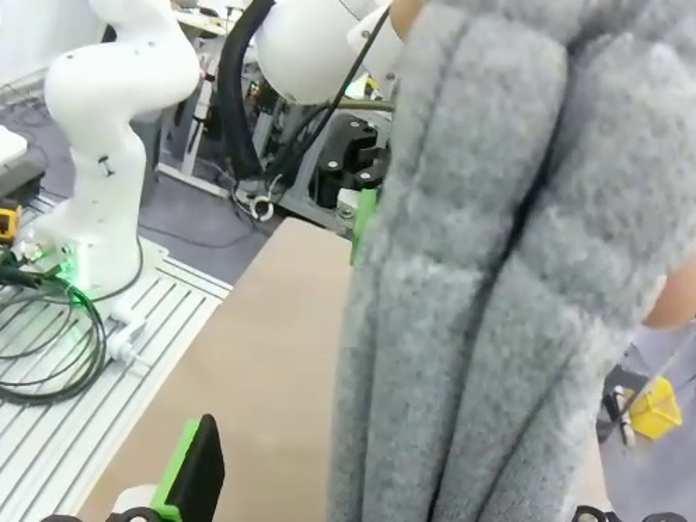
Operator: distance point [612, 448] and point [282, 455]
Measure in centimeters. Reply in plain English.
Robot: The segment joining point [612, 448] and point [282, 455] has a length of 216 cm.
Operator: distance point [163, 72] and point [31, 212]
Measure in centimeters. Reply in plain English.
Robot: The segment joining point [163, 72] and point [31, 212] has a length of 42 cm.
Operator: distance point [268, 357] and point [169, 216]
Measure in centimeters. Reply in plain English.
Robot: The segment joining point [268, 357] and point [169, 216] has a length of 193 cm.
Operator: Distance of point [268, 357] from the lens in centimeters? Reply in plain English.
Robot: The distance between the lens and point [268, 357] is 61 cm.
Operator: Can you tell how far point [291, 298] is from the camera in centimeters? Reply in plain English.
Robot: Point [291, 298] sits 72 cm from the camera.
